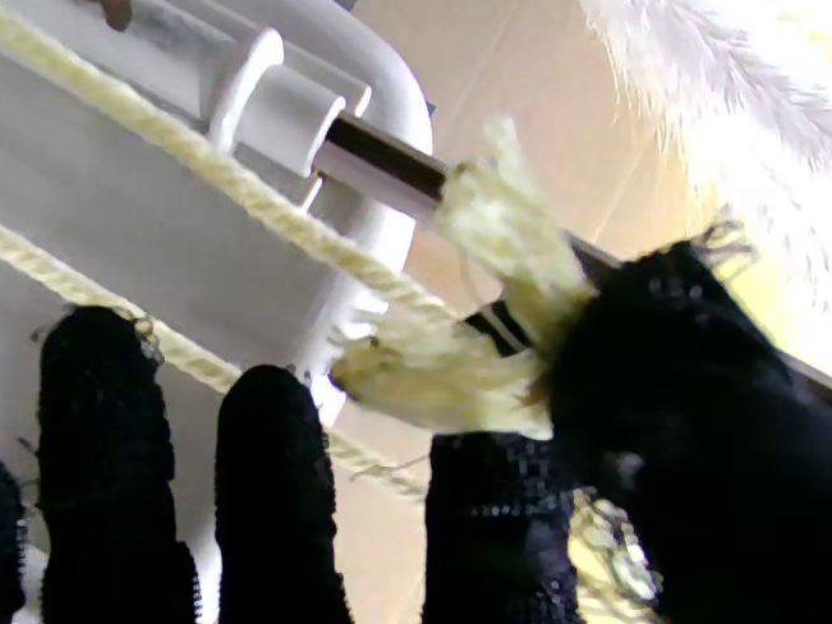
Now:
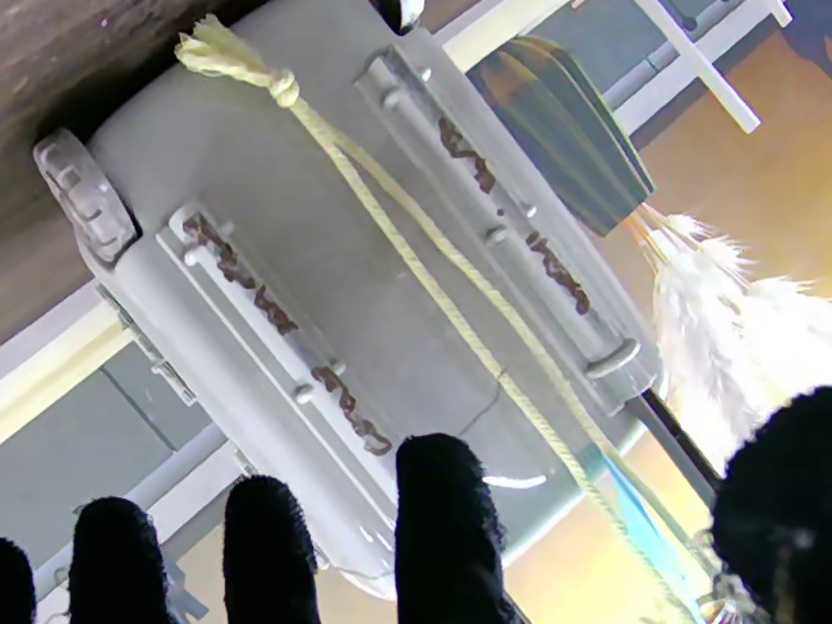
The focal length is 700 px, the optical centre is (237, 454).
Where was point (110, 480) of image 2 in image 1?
out of view
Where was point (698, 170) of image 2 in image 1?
out of view
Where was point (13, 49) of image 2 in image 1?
out of view
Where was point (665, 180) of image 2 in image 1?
out of view
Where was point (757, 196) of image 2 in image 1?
out of view
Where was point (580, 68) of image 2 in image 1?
out of view
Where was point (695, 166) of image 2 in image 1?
out of view
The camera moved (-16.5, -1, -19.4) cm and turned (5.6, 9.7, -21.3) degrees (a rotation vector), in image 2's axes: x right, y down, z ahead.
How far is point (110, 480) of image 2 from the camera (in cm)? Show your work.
Same point in image 1: out of view, so can't triangulate
Estimated depth ≈ 55.4 cm
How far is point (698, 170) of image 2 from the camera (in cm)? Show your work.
Same point in image 1: out of view, so can't triangulate
Estimated depth ≈ 60.4 cm
